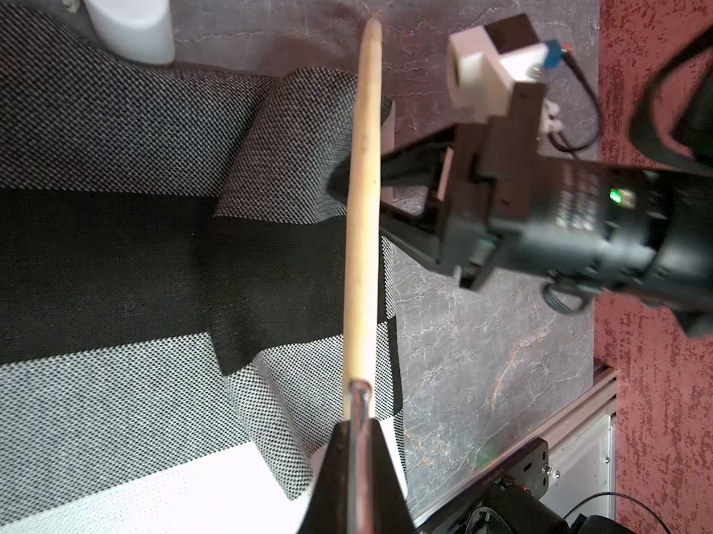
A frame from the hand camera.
point (216, 107) observed depth: 16.8cm.
camera depth of point (304, 137): 16.4cm.
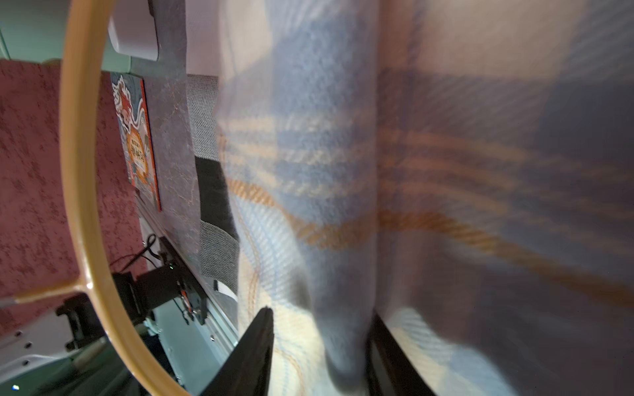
point (483, 41) observed depth: 6.3cm.
camera depth of point (478, 49): 6.3cm.
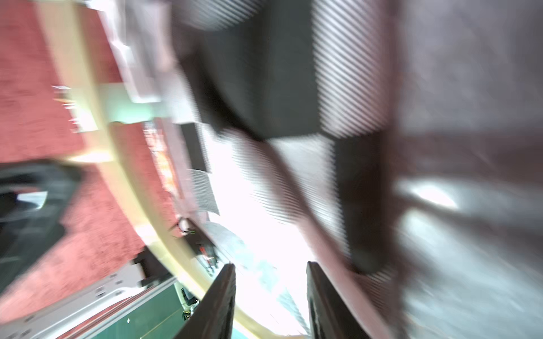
point (394, 178) observed depth: 9.8cm.
camera depth of point (177, 274): 15.2cm.
